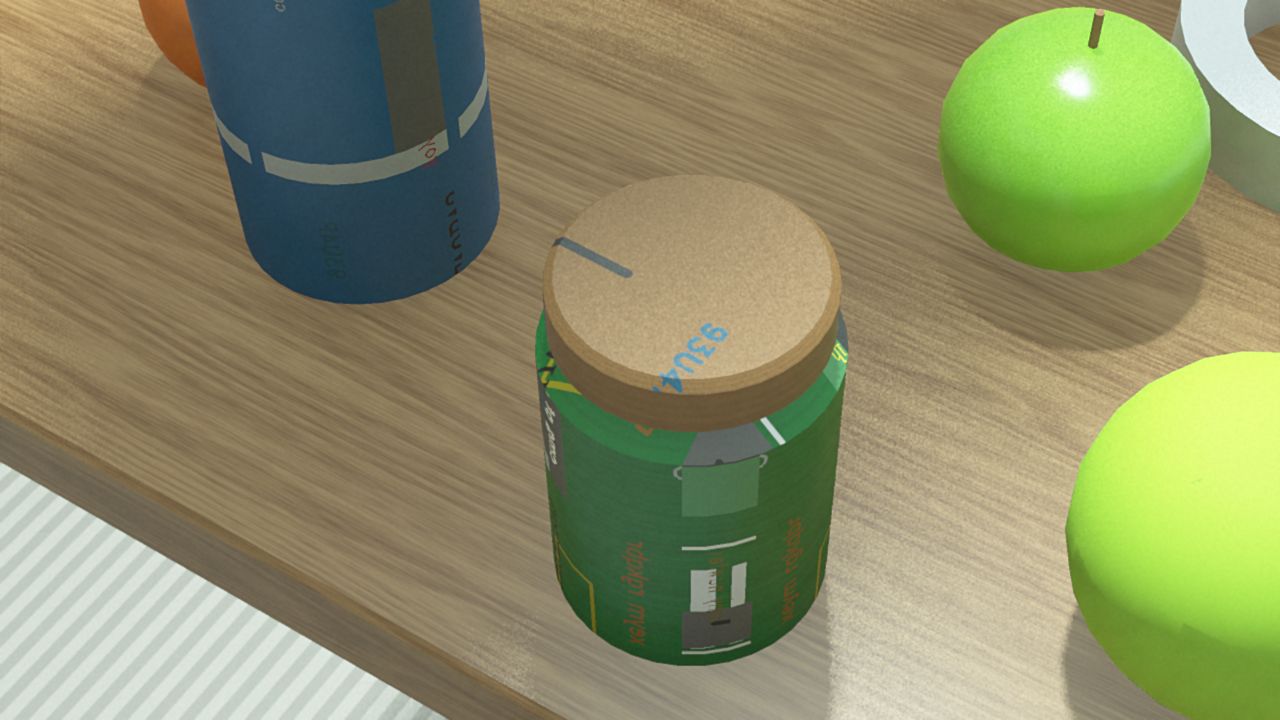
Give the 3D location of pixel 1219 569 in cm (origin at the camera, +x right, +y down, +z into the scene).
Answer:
(11.0, 4.0, 35.6)

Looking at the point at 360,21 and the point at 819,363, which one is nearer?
the point at 819,363

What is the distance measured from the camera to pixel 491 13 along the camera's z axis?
56.3cm

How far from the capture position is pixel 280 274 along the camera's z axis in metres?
0.480

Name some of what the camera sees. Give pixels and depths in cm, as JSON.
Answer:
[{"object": "jar", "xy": [691, 415], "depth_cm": 34.6}]

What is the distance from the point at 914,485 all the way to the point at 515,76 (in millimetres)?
179

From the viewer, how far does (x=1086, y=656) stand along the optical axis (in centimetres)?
41.5

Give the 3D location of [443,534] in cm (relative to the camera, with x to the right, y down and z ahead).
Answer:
(-4.6, 4.1, 43.9)

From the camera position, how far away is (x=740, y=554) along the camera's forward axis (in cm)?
37.9

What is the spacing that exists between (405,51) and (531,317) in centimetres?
8.7

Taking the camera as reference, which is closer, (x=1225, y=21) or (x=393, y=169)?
(x=393, y=169)

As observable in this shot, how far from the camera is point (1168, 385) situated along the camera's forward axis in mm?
384

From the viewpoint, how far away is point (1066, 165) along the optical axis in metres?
0.446

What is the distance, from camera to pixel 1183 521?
361 millimetres

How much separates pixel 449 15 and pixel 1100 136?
0.508 feet

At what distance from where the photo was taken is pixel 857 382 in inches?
18.39

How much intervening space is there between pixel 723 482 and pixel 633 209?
5.7cm

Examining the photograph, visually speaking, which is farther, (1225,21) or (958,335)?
(1225,21)
